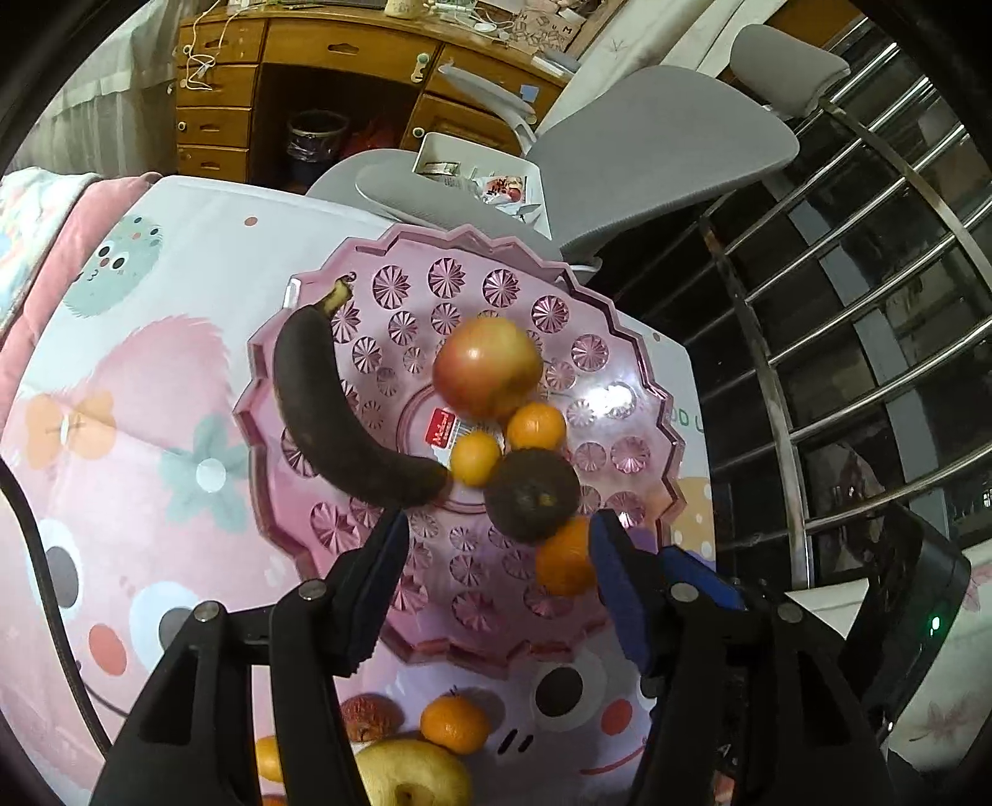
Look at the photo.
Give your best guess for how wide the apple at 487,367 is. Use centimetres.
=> Approximately 6.5cm.
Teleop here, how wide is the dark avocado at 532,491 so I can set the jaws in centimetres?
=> Approximately 5.1cm.
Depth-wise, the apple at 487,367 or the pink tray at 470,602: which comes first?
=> The pink tray.
